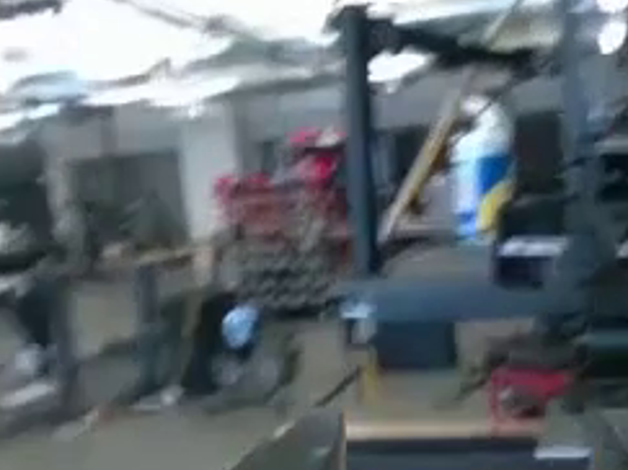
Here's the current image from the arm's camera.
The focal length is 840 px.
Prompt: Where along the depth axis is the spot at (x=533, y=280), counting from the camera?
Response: 63.5 centimeters, roughly.

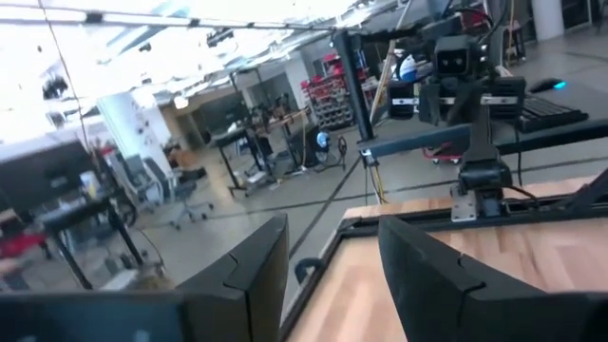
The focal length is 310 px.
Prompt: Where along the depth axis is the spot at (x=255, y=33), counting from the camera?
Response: 504.4 centimeters, roughly.

